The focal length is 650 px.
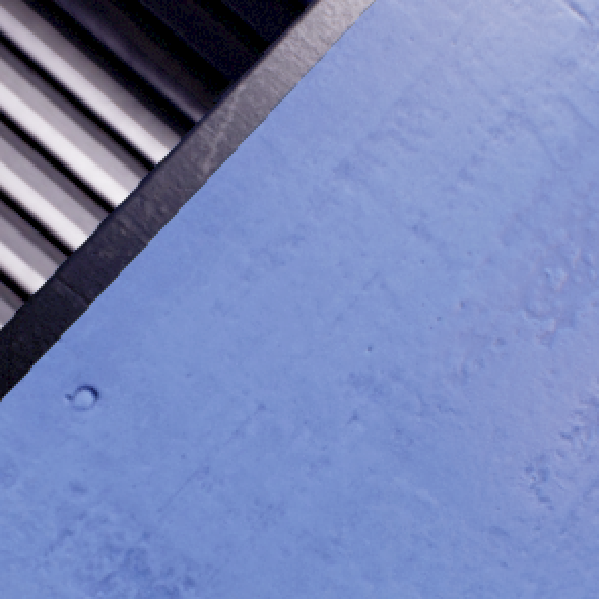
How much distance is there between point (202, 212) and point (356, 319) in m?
0.34

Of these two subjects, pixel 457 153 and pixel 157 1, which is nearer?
pixel 457 153

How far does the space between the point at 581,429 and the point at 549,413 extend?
68 millimetres

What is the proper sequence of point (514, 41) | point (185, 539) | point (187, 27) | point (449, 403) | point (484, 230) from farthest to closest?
point (187, 27) > point (514, 41) > point (484, 230) > point (449, 403) > point (185, 539)

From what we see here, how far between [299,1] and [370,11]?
0.45 meters

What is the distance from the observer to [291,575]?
1052 mm

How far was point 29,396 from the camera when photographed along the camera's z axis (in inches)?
43.5

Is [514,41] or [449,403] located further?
[514,41]

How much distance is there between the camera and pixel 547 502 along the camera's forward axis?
1.12 m

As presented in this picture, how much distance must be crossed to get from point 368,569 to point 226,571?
0.81 feet

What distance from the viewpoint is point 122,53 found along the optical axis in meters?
1.66

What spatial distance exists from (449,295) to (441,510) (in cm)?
39

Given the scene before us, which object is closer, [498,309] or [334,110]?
[498,309]

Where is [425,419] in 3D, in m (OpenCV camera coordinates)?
(0.23, 0.22, 1.14)

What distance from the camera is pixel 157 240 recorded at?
3.92 ft

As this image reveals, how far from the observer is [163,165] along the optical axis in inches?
48.3

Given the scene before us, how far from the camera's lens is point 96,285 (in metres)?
1.16

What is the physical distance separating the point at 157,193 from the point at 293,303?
1.01 feet

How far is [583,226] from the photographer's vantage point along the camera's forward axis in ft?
4.16

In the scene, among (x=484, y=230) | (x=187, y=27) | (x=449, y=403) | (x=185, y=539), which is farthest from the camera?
(x=187, y=27)

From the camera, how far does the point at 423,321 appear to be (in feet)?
3.91

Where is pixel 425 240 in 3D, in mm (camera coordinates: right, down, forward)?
(233, -98, 1236)

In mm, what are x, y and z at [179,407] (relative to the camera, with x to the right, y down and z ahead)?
(-207, 192, 1118)
